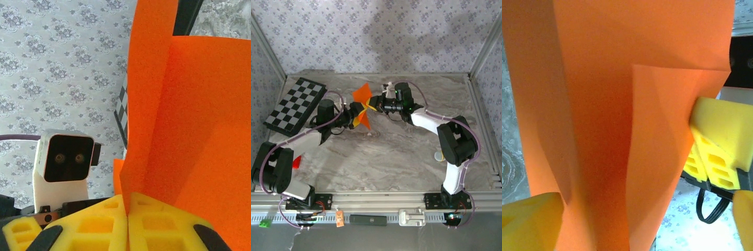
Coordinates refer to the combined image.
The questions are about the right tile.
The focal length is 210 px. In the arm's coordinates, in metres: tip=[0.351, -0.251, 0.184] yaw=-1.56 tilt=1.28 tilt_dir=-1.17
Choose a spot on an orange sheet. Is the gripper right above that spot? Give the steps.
Orange sheet: at (604, 104)
Where the gripper would land: (646, 202)
Error right in the image ≈ -0.025 m
Error up in the image ≈ 0.044 m
Image right, in the arm's axes = (cos(yaw), sin(yaw)) = (cos(-1.56), sin(-1.56)) = (0.011, -1.000)
Image up, in the arm's axes = (-sin(yaw), cos(yaw)) = (1.000, 0.011)
Move = error right × image right + error up × image up = -0.025 × (0.011, -1.000) + 0.044 × (1.000, 0.011) = (0.044, 0.025) m
Target = tip + move = (0.351, -0.251) + (0.044, 0.025) = (0.395, -0.226) m
Distance to move = √(0.044² + 0.025²) = 0.051 m
Lined up (within 0.02 m)? 0.051 ≥ 0.02, so no
